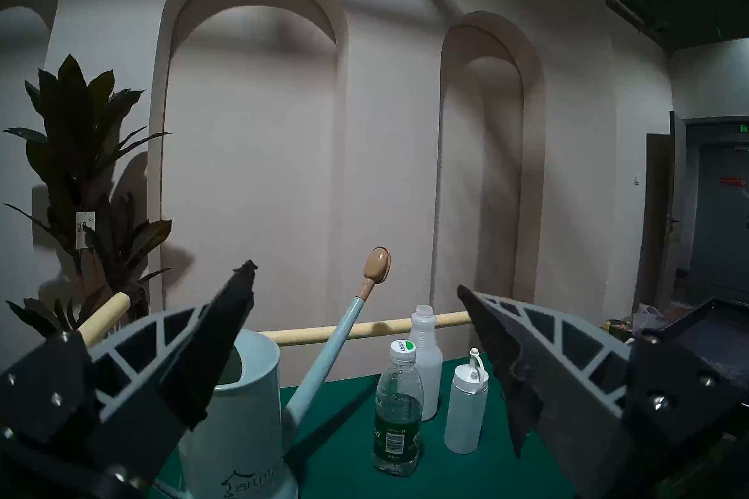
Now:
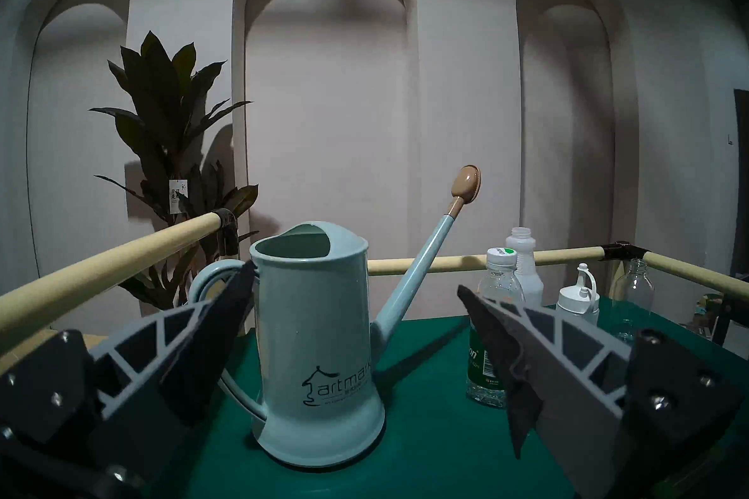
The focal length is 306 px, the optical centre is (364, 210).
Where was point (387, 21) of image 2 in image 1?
[318, 58]
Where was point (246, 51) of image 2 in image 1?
[169, 77]
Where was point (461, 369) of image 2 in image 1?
[367, 441]
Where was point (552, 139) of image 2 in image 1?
[464, 182]
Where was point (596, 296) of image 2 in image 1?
[486, 377]
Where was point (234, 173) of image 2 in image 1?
[146, 205]
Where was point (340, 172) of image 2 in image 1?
[262, 206]
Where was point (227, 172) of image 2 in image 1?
[138, 204]
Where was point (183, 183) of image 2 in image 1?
[91, 215]
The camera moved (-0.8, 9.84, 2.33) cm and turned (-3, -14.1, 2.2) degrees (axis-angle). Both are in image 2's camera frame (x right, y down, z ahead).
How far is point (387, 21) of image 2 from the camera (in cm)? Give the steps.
Match in image 1: (318, 58)
Lens distortion: too large to triangulate
Estimated depth ≈ 144.9 cm
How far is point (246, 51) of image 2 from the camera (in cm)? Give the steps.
Match in image 1: (169, 77)
Lens distortion: too large to triangulate
Estimated depth ≈ 139.5 cm
